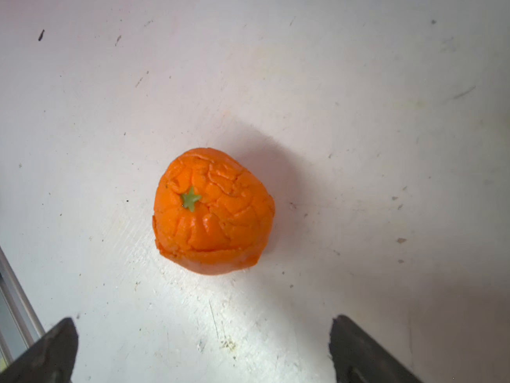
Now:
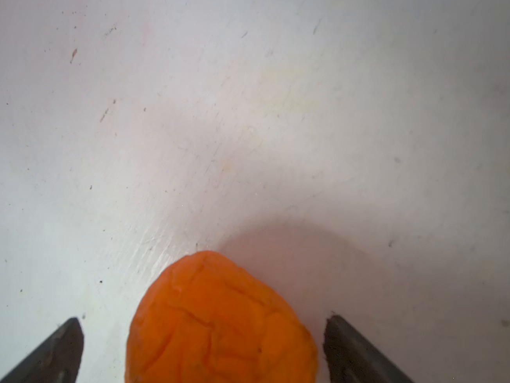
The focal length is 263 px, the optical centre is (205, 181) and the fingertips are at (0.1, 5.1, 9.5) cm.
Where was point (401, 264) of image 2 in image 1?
[335, 168]
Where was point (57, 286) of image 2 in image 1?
[91, 208]
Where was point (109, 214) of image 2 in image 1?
[137, 151]
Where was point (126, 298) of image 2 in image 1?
[146, 210]
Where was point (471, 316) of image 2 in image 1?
[375, 196]
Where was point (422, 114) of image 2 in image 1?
[353, 75]
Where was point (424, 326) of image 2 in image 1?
[347, 205]
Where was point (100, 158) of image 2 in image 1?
[134, 112]
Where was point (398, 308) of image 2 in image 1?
[332, 196]
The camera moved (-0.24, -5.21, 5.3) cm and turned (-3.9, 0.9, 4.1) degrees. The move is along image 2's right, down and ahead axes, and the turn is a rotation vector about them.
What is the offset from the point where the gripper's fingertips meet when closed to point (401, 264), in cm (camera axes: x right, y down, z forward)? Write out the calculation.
Same point in image 1: (335, 168)
Lens distortion: small
Corrected for the turn = (335, 168) rotated by (3.9, -0.9, -4.1) degrees = (329, 141)
Disparity in y = 141 - 264 = -123 px
Pixels from centre = 141 - 181 = -40 px
Depth = (focal length · move down - pixels from centre · move ahead) / disparity = (263 · (-5.21) - (-40) · 5.3) / (-123) = (-1370.23 - (-212)) / (-123) = -1158.23 / (-123) = 9.4 cm
Right of the camera ≈ 7.1 cm
Down from the camera ≈ 2.8 cm
Offset = (right, down, depth) - fingertips = (7.1, 2.8, 9.4) - (0.1, 5.1, 9.5) = (7.0, -2.3, -0.1) cm
Would closing now pinch that exact spot? no
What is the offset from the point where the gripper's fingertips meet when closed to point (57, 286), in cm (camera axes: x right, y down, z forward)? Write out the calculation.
Same point in image 1: (91, 208)
Lens distortion: small
Corrected for the turn = (91, 208) rotated by (3.9, -0.9, -4.1) degrees = (88, 198)
Disparity in y = 198 - 286 = -88 px
Pixels from centre = 198 - 181 = 17 px
Depth = (focal length · move down - pixels from centre · move ahead) / disparity = (263 · (-5.21) - 17 · 5.3) / (-88) = (-1370.23 - 90.1) / (-88) = -1460.33 / (-88) = 16.6 cm
Right of the camera ≈ -9.3 cm
Down from the camera ≈ 6.2 cm
Offset = (right, down, depth) - fingertips = (-9.3, 6.2, 16.6) - (0.1, 5.1, 9.5) = (-9.4, 1.1, 7.1) cm
Would closing now pinch that exact spot? no
